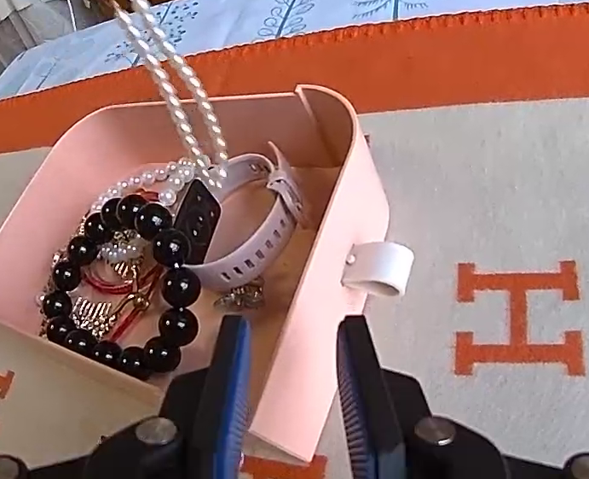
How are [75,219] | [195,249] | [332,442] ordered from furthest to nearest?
[75,219]
[195,249]
[332,442]

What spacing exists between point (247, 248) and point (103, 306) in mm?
88

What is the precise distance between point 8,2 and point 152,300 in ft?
3.793

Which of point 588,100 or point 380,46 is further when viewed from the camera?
point 380,46

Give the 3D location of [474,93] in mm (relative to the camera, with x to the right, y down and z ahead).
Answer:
(88, -70, 236)

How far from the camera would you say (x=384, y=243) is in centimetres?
17.1

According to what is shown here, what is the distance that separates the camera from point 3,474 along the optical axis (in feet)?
0.215

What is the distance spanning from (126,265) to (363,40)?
0.605 ft

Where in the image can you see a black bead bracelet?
[154,290]

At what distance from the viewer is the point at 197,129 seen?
0.248 metres

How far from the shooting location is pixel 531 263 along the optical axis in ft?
0.589

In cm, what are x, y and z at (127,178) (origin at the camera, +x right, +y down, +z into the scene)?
(-9.5, -3.3, 28.5)

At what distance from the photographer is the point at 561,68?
224 millimetres

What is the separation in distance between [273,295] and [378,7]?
20.6cm

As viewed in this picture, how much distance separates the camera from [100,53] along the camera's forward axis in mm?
422

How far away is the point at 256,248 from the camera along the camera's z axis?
0.638 feet

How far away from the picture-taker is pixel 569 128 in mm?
204

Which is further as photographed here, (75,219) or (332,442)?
(75,219)

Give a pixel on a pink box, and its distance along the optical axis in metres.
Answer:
(342,205), 0.169 metres

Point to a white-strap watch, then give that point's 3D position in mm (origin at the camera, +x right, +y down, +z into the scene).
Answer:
[265,230], at (-11, -3, 196)
